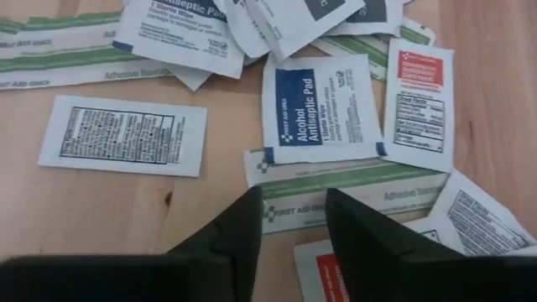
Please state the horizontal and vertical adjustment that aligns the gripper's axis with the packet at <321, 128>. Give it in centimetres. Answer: 1.0 centimetres to the right, then 2.7 centimetres up
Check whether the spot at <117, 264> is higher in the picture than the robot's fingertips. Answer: no
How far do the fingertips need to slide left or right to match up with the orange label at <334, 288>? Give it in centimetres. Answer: 1.2 centimetres to the right
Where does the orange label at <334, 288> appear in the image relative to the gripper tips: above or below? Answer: below
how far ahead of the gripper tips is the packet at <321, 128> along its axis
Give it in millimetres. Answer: ~6 millimetres
